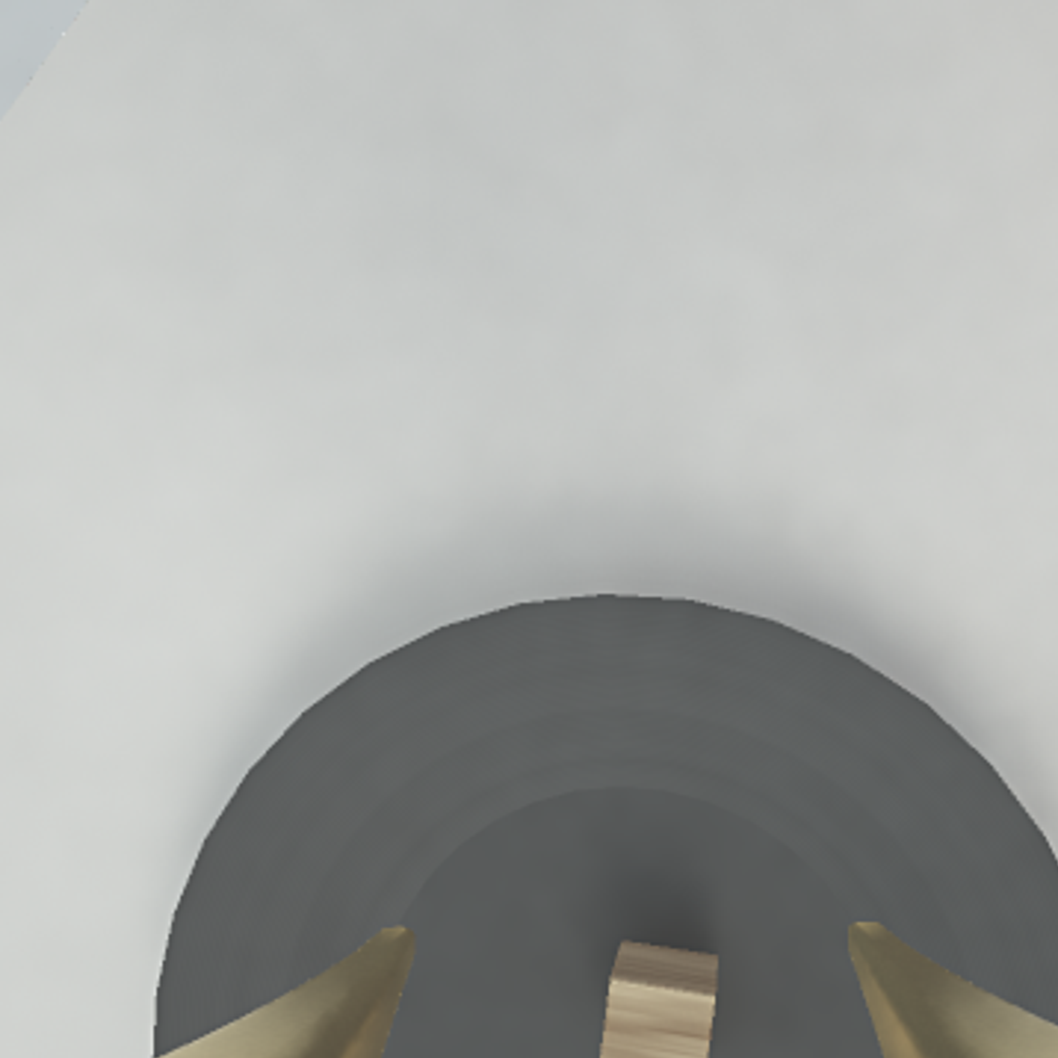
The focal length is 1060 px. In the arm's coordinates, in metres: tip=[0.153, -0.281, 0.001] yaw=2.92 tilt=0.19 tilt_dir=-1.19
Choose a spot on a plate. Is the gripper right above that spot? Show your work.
Plate: pixel (616, 831)
Spot straight below the gripper: (660, 841)
Error right in the image ≈ -0.010 m
Error up in the image ≈ 0.002 m
Image right, in the arm's axes = (cos(yaw), sin(yaw)) = (cos(2.92), sin(2.92)) = (-0.976, 0.220)
Image up, in the arm's axes = (-sin(yaw), cos(yaw)) = (-0.220, -0.976)
Move = error right × image right + error up × image up = -0.010 × (-0.976, 0.220) + 0.002 × (-0.220, -0.976) = (0.009, -0.004) m
Goal = tip + move = (0.153, -0.281) + (0.009, -0.004) = (0.162, -0.285) m
Distance to move = √(0.009² + (-0.004)²) = 0.010 m
Lined up (within 0.02 m)? 0.010 < 0.02, so yes
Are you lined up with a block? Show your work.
Block: pixel (657, 1012)
Spot straight below the gripper: (660, 841)
Error right in the image ≈ 0.001 m
Error up in the image ≈ -0.028 m
Image right, in the arm's axes = (cos(yaw), sin(yaw)) = (cos(2.92), sin(2.92)) = (-0.976, 0.220)
Image up, in the arm's axes = (-sin(yaw), cos(yaw)) = (-0.220, -0.976)
Move = error right × image right + error up × image up = 0.001 × (-0.976, 0.220) + (-0.028) × (-0.220, -0.976) = (0.005, 0.028) m
Goal = tip + move = (0.153, -0.281) + (0.005, 0.028) = (0.158, -0.253) m
Distance to move = √(0.005² + 0.028²) = 0.028 m
Lined up (within 0.02 m)? 0.028 ≥ 0.02, so no
